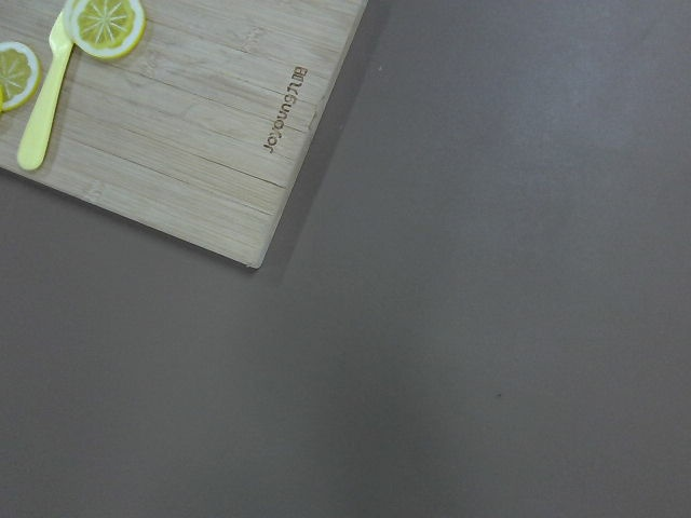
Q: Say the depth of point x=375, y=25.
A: 395 mm.
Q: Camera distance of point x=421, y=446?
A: 356 mm.
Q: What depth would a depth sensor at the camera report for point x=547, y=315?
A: 356 mm.
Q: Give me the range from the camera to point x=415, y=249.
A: 373 mm.
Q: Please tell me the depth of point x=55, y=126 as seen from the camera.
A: 402 mm.
